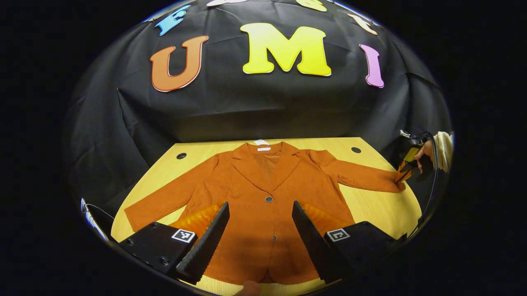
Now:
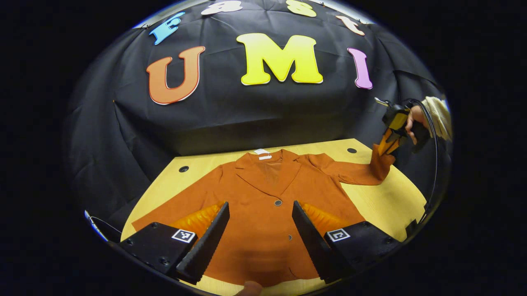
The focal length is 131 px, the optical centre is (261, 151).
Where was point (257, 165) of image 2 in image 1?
[255, 157]
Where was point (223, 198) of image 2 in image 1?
[213, 189]
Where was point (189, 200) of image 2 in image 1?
[181, 188]
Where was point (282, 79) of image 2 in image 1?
[287, 69]
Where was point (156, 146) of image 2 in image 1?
[157, 132]
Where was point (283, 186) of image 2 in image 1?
[277, 181]
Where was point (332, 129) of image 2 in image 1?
[337, 125]
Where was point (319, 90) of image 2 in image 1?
[326, 84]
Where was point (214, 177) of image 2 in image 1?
[209, 166]
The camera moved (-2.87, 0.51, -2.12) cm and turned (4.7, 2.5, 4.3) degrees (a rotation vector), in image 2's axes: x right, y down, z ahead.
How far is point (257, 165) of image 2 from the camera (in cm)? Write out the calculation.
Same point in image 1: (255, 157)
Lens distortion: small
Corrected for the turn = (255, 157) rotated by (-4.7, -2.5, -4.3) degrees = (250, 169)
Parallax in x = 250 - 257 = -7 px, too small to triangulate
Estimated depth ≈ 51.3 cm
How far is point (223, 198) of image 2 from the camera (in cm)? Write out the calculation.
Same point in image 1: (213, 189)
Lens distortion: too large to triangulate
Estimated depth ≈ 35.5 cm
